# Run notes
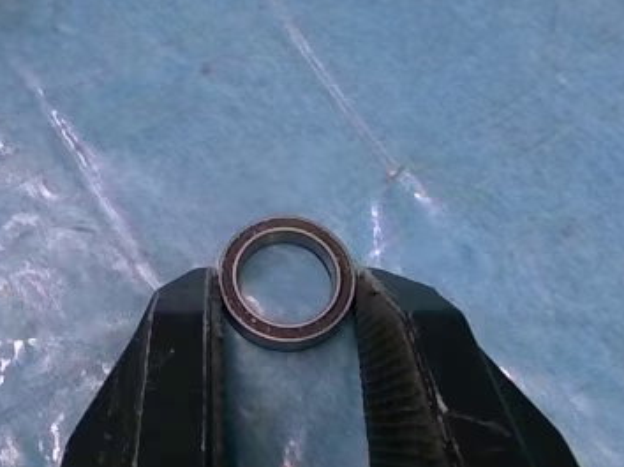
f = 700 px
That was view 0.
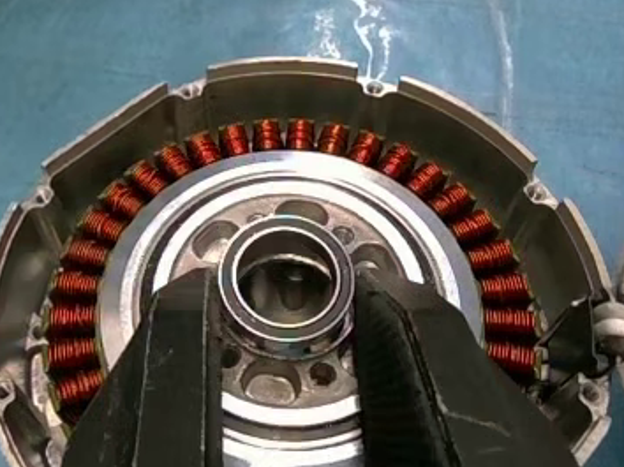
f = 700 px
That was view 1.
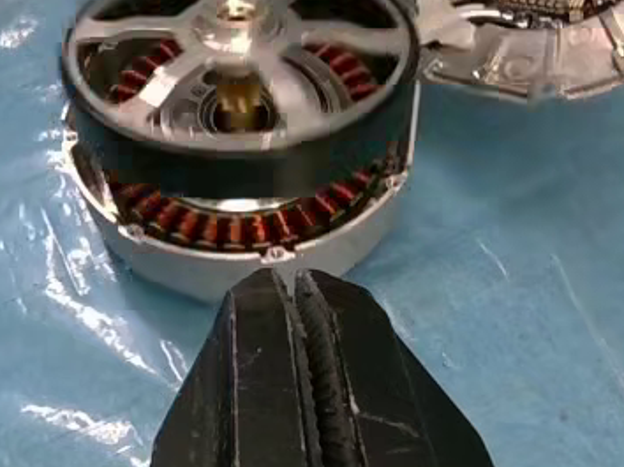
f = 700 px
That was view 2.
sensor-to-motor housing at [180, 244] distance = 16.7 cm.
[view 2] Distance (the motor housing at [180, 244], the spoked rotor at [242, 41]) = 5.3 cm.
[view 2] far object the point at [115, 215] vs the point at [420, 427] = The point at [115, 215].
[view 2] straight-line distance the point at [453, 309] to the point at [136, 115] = 10.1 cm.
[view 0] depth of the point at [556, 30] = 14.5 cm.
